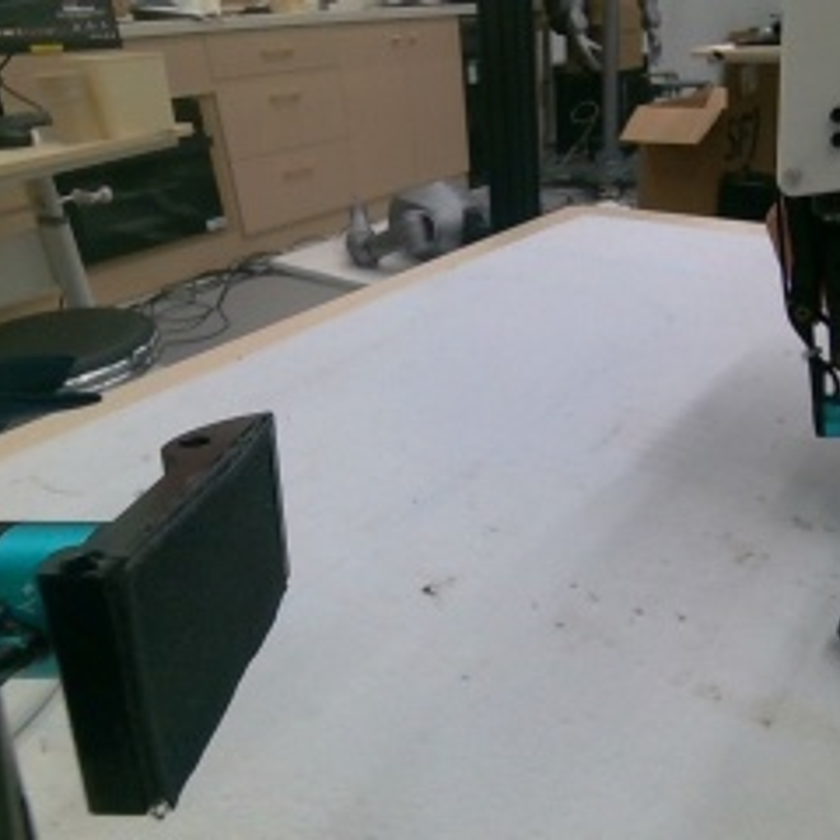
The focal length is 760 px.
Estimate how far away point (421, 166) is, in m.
3.45
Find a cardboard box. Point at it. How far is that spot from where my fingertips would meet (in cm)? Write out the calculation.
Where the fingertips would meet: at (569, 469), depth ≈ 11.4 cm
Cardboard box: at (677, 127), depth ≈ 221.8 cm
Ahead = object depth - fingertip depth = 221.8 - 11.4 = 210.4 cm
Right of the fingertips ≈ 49.6 cm
Down from the fingertips ≈ -86.1 cm
Distance = sqrt(ahead^2 + right^2 + down^2) = sqrt(210.4^2 + 49.6^2 + (-86.1)^2) = 232.7 cm
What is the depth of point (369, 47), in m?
3.09
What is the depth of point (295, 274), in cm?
273.0
